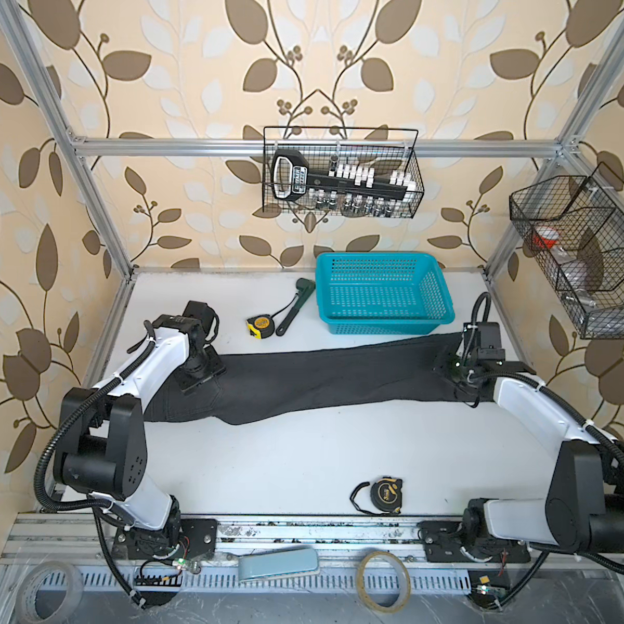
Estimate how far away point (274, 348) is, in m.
1.067
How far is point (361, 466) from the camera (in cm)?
84.7
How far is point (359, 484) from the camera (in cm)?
82.7
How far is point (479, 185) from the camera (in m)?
1.038
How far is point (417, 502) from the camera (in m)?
0.806
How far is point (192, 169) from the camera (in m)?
0.996
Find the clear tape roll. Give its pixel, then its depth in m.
(26, 589), 0.679 m
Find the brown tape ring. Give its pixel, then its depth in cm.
(404, 574), 68.2 cm
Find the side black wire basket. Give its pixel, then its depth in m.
(616, 271), 0.747 m
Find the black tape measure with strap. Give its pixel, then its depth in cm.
(387, 494), 78.5 cm
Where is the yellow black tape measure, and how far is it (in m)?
(260, 327), 1.054 m
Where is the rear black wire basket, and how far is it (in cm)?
(313, 170), 85.8 cm
